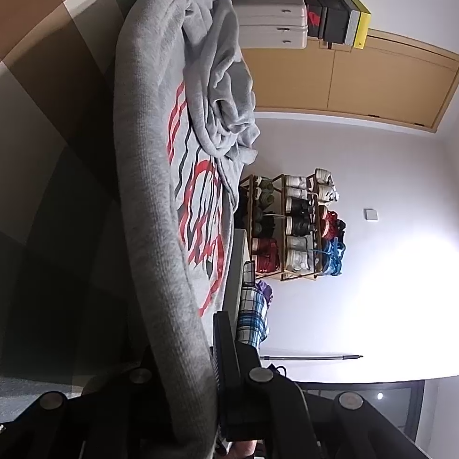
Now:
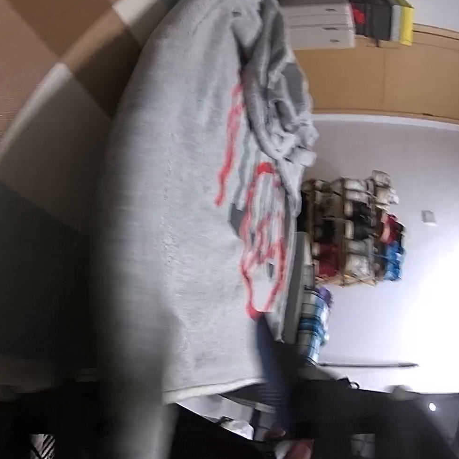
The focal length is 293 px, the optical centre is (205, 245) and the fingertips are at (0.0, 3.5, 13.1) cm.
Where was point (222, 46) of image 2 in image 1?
[172, 45]
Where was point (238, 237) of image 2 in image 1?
[179, 236]
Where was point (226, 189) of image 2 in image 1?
[165, 189]
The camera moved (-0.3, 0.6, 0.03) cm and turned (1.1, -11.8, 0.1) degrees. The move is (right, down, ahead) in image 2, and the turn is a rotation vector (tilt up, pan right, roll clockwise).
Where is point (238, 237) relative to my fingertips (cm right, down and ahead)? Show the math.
Same point in image 1: (179, 236)
Lens distortion: small
Corrected for the turn = (179, 236) rotated by (-1.1, 11.8, -0.1) degrees = (240, 242)
Disparity in y = 242 - 237 = 5 px, too small to triangulate
Depth by eye: about 33.1 cm
Right of the camera = (x - centre x) * depth / focal length = (238 - 205) * 33.1 / 293 = 3.7 cm
Down from the camera = (y - centre y) * depth / focal length = (237 - 245) * 33.1 / 293 = -0.9 cm
Offset = (right, down, depth) - fingertips = (3.7, -0.9, 33.1) - (0.0, 3.5, 13.1) = (3.7, -4.4, 20.0) cm
Between the fingers? no
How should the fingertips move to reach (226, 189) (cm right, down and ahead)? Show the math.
Same point in image 1: (165, 189)
Lens distortion: small
Corrected for the turn = (165, 189) rotated by (-1.1, 11.8, -0.1) degrees = (226, 195)
Disparity in y = 195 - 189 = 6 px, too small to triangulate
Depth by eye: about 29.0 cm
Right of the camera = (x - centre x) * depth / focal length = (226 - 205) * 29.0 / 293 = 2.1 cm
Down from the camera = (y - centre y) * depth / focal length = (189 - 245) * 29.0 / 293 = -5.5 cm
Offset = (right, down, depth) - fingertips = (2.1, -5.5, 29.0) - (0.0, 3.5, 13.1) = (2.1, -9.0, 15.9) cm
Between the fingers? no
